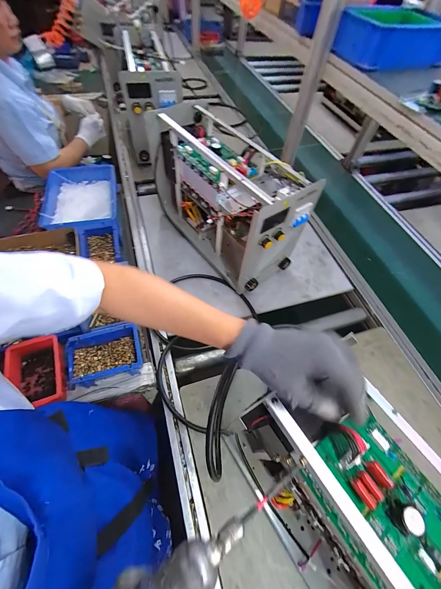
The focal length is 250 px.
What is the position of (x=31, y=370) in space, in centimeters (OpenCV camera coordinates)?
(-42.2, 16.9, 55.2)

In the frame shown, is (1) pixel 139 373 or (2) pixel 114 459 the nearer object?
(2) pixel 114 459

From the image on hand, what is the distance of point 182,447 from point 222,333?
392 mm

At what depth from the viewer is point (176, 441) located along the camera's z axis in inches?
20.92

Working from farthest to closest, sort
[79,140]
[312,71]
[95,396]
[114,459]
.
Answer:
[79,140], [312,71], [95,396], [114,459]

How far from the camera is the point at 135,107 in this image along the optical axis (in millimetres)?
855

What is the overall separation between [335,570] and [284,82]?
7.726ft

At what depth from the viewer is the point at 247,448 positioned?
50.9cm

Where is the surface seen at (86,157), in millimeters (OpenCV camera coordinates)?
(-740, -755, 1362)

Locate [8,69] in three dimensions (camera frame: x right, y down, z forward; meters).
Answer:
(-0.693, -0.736, 0.806)

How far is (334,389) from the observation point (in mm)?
246

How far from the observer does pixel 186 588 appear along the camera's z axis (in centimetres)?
20.3

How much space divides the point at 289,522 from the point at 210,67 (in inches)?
91.57

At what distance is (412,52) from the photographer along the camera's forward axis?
0.684 meters

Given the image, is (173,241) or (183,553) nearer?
(183,553)

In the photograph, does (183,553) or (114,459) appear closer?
(183,553)

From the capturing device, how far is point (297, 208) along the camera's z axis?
558 millimetres

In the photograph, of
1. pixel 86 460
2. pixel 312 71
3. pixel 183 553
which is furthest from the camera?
pixel 312 71

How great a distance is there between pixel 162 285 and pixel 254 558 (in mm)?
523

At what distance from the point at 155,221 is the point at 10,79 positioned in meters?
0.624

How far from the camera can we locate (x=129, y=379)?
561 mm

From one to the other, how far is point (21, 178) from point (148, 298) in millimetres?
1124

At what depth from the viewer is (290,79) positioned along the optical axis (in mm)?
1712
